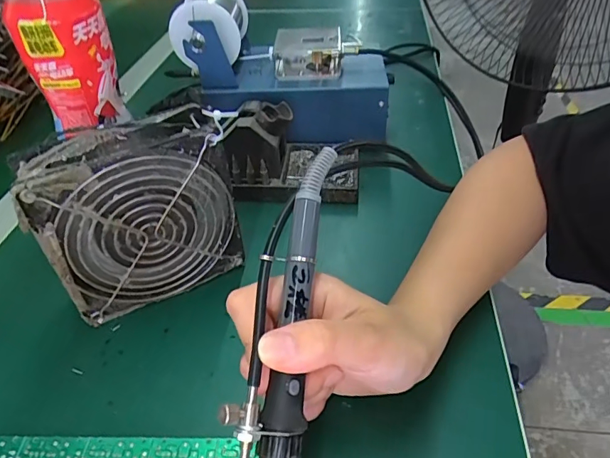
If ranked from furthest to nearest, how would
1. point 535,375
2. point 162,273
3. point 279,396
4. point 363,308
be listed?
point 535,375
point 162,273
point 363,308
point 279,396

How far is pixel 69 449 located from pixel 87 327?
0.305 ft

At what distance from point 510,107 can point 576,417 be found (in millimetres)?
733

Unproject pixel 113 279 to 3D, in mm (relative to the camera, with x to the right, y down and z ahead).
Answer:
(-127, 33, 301)

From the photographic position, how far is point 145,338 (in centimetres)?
31.0

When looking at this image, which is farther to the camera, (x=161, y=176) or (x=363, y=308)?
(x=161, y=176)

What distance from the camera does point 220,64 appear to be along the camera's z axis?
16.65 inches

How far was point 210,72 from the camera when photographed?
0.425 meters

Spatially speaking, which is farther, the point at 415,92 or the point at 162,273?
the point at 415,92

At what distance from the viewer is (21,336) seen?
0.311 meters

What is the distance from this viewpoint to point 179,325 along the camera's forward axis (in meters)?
0.318

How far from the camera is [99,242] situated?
280mm

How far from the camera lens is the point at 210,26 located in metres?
0.399

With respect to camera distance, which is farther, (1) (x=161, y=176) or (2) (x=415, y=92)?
(2) (x=415, y=92)

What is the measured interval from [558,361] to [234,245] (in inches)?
42.26

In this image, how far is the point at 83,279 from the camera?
0.289 meters

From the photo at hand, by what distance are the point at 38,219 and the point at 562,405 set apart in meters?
1.140

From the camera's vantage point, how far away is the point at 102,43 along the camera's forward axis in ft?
1.089

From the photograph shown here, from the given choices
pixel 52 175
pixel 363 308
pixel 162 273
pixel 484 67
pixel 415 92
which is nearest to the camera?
pixel 363 308

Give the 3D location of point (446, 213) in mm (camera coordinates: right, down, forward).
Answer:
(99, -11, 320)

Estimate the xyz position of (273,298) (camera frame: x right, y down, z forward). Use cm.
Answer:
(-1.5, 3.2, 21.3)

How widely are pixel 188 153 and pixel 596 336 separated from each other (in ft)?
4.073

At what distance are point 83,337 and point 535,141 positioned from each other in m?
0.345
